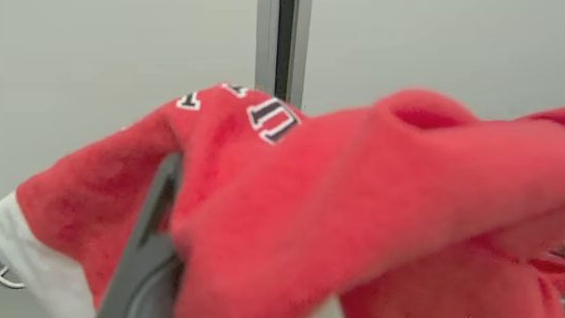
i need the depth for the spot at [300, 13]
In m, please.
0.717 m

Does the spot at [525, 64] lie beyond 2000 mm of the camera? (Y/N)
N

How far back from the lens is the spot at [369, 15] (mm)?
743 mm

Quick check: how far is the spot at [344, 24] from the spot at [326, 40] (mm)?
32 mm

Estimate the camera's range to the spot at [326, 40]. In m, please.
0.747 m

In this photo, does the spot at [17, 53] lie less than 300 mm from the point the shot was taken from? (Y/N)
N

